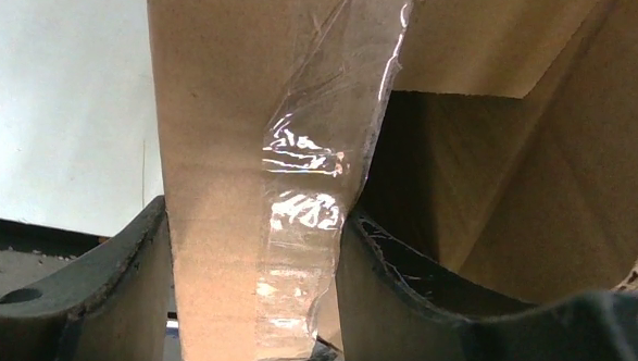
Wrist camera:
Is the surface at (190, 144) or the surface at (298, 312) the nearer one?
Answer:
surface at (190, 144)
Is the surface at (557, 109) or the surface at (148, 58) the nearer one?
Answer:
surface at (557, 109)
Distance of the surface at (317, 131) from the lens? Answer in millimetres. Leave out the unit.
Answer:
107
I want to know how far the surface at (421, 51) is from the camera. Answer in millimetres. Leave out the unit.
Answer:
110
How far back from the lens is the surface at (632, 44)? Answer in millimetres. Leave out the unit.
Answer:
106
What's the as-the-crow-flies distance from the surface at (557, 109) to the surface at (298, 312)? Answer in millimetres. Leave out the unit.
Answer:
94
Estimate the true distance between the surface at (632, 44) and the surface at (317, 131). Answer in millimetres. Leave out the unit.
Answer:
70
